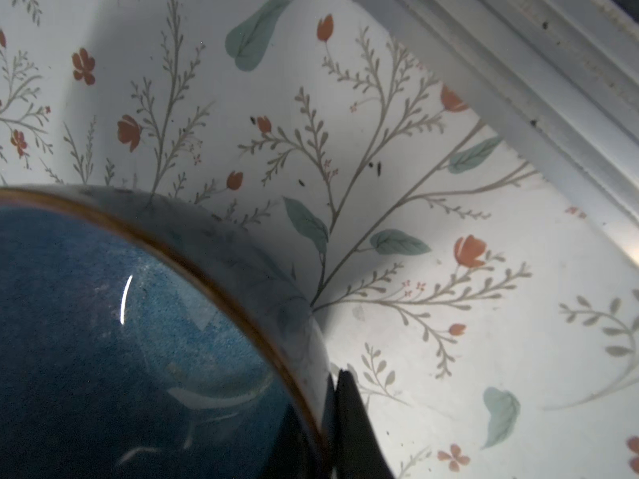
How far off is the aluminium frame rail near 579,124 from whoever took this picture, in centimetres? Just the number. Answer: 10.3
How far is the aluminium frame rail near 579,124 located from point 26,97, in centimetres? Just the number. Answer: 28.0
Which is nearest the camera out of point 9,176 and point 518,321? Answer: point 518,321
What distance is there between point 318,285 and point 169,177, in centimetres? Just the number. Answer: 9.1
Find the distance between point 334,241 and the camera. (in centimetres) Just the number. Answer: 11.9
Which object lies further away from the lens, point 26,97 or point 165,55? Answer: point 26,97
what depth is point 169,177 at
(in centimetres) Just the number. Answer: 13.8
